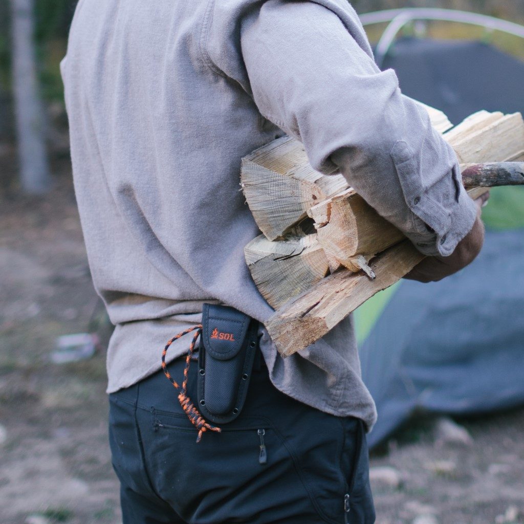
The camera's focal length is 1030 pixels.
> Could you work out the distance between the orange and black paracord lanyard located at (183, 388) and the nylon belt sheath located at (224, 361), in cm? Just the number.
7
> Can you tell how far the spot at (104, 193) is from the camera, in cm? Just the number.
144
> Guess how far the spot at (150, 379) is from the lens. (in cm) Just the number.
138
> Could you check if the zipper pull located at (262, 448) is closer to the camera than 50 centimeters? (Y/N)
N
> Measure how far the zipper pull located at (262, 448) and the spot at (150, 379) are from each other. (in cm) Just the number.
18
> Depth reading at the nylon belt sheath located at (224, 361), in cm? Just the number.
131
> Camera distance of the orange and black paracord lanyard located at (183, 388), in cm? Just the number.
134
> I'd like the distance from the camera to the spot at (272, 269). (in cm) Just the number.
131
